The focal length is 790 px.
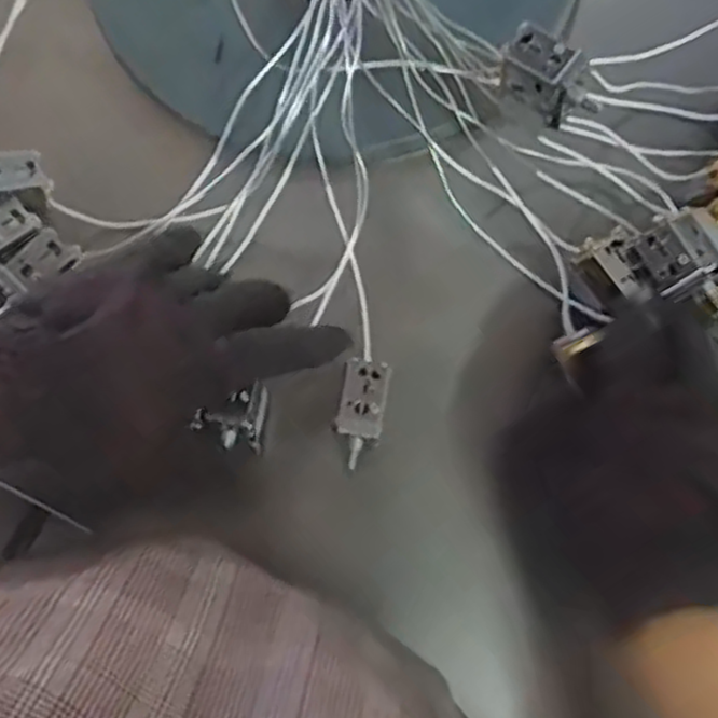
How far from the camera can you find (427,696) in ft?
1.05

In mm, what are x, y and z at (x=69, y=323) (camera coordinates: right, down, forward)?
(-123, -15, 340)

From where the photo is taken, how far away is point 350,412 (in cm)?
39.0

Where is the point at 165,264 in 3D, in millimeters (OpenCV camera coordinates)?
(-96, -46, 396)

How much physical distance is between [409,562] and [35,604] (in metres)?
0.24

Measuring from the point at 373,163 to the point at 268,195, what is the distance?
7.0 cm

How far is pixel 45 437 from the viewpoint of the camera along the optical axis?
32.5 cm

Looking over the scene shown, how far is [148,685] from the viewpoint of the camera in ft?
0.87

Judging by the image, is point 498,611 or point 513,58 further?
point 498,611

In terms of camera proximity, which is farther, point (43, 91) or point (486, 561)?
point (43, 91)

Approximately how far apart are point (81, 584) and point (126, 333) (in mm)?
110

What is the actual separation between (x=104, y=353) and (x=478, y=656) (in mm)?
266

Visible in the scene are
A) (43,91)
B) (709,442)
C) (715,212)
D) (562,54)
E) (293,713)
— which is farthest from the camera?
(43,91)

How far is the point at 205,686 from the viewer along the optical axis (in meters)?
0.28

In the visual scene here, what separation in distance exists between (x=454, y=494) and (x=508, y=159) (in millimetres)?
206

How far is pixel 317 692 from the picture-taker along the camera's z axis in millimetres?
274

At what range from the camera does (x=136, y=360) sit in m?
0.34

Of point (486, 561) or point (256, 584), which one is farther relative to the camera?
point (486, 561)

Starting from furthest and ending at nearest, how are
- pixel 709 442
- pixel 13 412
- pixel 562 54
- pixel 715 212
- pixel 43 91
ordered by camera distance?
pixel 43 91 > pixel 715 212 > pixel 562 54 > pixel 709 442 > pixel 13 412

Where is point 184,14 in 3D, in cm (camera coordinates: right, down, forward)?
(-11.2, -22.0, 52.5)

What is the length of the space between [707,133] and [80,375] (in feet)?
1.28

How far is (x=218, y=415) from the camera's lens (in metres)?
0.39

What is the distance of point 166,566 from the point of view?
1.041 feet
